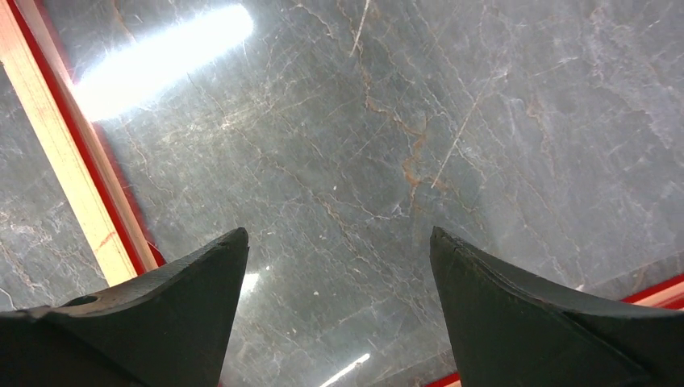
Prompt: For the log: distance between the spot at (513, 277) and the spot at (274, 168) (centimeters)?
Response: 14.1 centimeters

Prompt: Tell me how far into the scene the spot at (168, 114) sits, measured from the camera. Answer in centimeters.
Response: 19.2 centimeters

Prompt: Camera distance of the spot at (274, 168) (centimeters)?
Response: 19.8 centimeters

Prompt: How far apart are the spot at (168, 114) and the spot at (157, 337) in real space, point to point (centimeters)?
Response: 14.8 centimeters

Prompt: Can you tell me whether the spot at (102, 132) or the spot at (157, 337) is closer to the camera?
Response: the spot at (157, 337)

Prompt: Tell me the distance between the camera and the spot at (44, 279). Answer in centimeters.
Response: 19.4 centimeters

